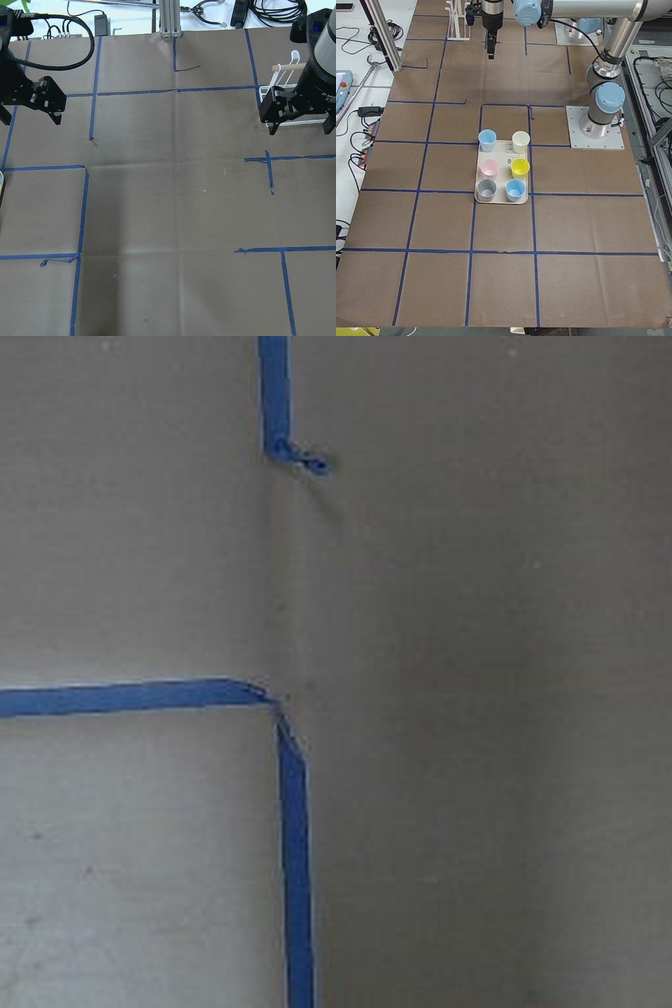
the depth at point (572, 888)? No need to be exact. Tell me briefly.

The scene depth at point (572, 888) is 46 centimeters.

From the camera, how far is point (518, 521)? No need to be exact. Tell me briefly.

Point (518, 521) lies at roughly 46 centimeters from the camera.

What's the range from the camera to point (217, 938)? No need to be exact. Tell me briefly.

Point (217, 938) has a depth from the camera of 46 centimeters.

